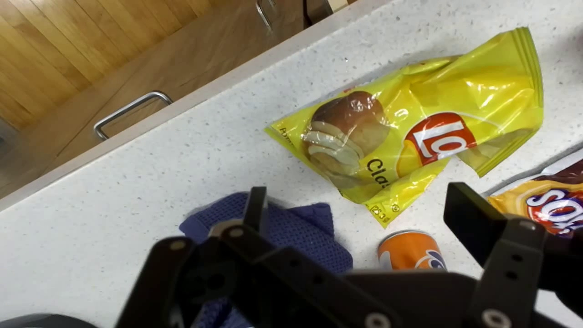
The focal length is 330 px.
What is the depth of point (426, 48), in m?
0.21
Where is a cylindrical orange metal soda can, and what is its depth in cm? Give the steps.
Pixel: (407, 251)
Opposite edges: (377, 250), (439, 249)
Span in the image = sqrt((439 - 377)**2 + (250 - 249)**2) = 62 px
Actual span ~ 5.4 cm
Distance from the camera = focal length * actual span / span in the image = 330 * 5.4 / 62 = 28.7 cm
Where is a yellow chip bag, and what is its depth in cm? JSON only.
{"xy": [456, 105], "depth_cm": 18.4}
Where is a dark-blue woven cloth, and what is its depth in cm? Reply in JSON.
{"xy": [300, 226], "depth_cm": 27.8}
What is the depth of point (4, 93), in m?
1.17
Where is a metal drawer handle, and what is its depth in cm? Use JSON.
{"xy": [152, 94], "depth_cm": 35.8}
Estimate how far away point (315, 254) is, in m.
0.28
